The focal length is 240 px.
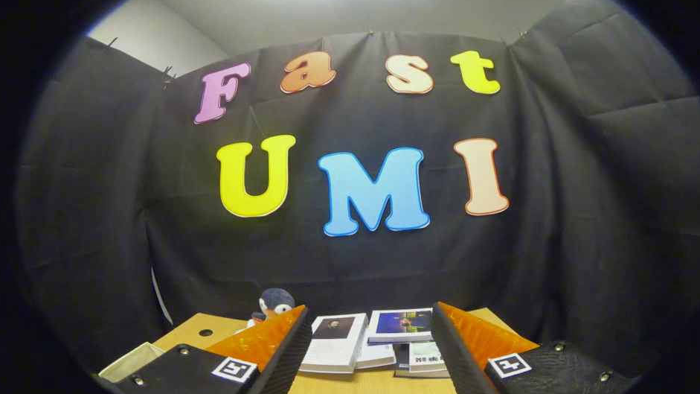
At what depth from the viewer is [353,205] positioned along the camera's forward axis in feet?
2.714

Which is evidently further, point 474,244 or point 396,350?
point 474,244

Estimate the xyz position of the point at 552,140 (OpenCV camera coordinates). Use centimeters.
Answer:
(74.6, -26.6, 66.0)

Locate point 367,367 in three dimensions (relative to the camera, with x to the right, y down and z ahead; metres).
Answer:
(0.030, 0.464, 0.446)

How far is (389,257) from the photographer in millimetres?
803

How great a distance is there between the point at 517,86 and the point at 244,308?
1.577m

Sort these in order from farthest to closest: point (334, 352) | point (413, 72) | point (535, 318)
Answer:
point (413, 72), point (535, 318), point (334, 352)

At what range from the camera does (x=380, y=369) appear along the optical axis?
455 mm

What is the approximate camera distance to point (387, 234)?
2.656 feet

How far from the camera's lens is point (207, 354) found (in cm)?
6.6

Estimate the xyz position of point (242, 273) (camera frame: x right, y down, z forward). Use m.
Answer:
(-0.422, 0.330, 0.840)

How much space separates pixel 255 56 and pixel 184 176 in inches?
28.14

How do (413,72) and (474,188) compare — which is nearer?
(474,188)

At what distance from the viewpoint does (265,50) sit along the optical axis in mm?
942

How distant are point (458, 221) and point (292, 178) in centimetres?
60.8

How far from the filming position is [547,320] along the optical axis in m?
0.571

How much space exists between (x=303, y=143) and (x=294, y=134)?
5.7 centimetres

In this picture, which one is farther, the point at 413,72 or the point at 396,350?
the point at 413,72

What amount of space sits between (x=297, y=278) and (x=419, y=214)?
51.0 centimetres

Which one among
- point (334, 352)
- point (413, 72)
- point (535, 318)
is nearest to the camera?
point (334, 352)

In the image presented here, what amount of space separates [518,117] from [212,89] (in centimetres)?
135.7

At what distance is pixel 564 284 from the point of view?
54.4 cm

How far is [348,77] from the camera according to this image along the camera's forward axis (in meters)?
0.883
